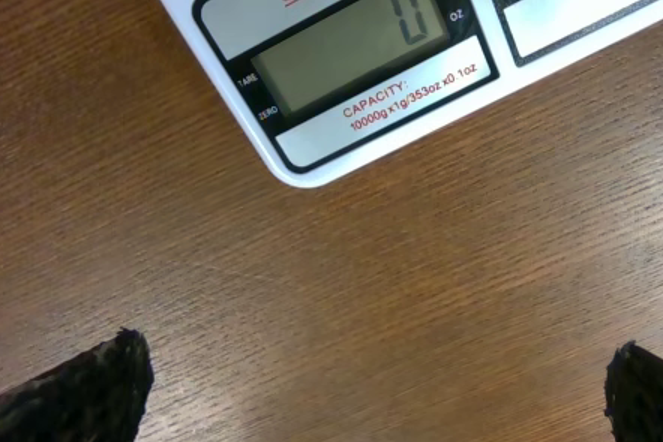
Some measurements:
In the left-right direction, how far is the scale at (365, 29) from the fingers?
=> left by 0.6cm
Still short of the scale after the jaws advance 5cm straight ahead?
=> yes
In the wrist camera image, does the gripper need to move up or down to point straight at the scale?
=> up
